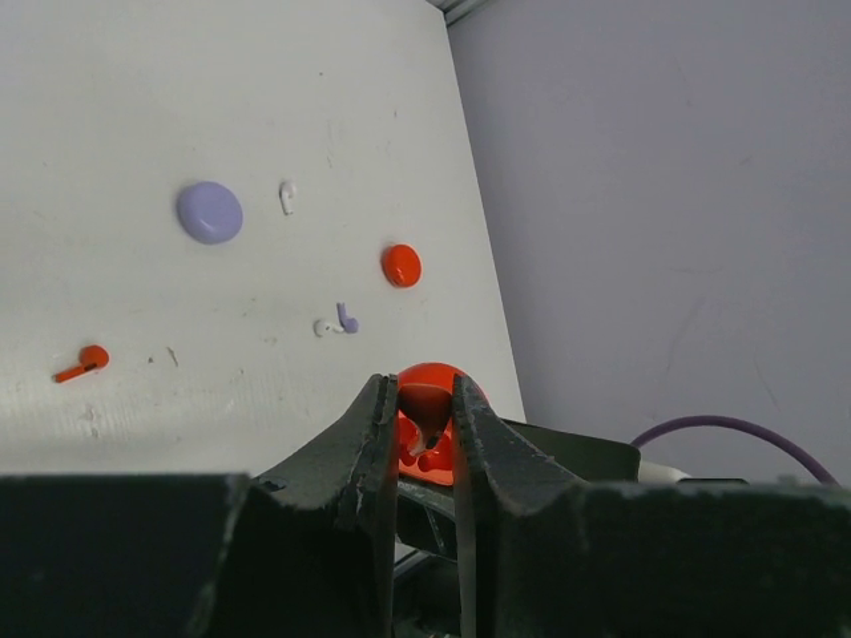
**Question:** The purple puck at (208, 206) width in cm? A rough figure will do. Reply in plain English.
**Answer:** Roughly 5cm.

